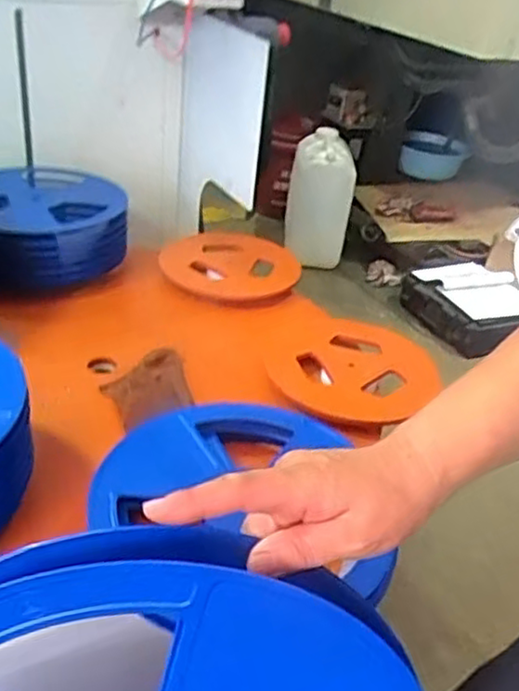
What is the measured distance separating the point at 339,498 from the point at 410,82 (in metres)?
2.699

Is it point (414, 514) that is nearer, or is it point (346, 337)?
point (414, 514)

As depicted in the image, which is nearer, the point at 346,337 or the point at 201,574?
the point at 201,574

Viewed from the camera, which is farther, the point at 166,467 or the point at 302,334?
the point at 302,334

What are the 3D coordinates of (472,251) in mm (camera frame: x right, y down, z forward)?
(796, -351, 2553)

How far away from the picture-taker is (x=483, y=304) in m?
2.155

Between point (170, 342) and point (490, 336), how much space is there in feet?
4.714

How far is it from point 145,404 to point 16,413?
27.3 cm

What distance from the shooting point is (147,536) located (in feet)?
1.095

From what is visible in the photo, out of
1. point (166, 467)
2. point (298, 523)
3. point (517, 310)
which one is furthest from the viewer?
point (517, 310)

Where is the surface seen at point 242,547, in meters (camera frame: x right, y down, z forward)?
(-0.008, 0.103, 0.344)

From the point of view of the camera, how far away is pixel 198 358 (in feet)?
3.764

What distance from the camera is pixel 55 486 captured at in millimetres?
859

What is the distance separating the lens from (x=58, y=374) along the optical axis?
101.8cm

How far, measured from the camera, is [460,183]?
2.801 m

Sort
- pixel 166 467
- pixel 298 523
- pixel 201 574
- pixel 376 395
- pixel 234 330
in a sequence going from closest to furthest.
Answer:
pixel 201 574 → pixel 298 523 → pixel 166 467 → pixel 376 395 → pixel 234 330

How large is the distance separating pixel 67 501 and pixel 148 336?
353 millimetres

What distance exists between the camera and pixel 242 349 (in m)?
1.182

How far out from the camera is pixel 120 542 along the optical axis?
1.080ft

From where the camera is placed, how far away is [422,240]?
2561mm

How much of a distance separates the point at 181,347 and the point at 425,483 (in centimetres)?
80.8

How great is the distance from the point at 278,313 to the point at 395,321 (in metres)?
1.195

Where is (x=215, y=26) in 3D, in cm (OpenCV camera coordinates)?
(-9.2, -67.4, 144.3)
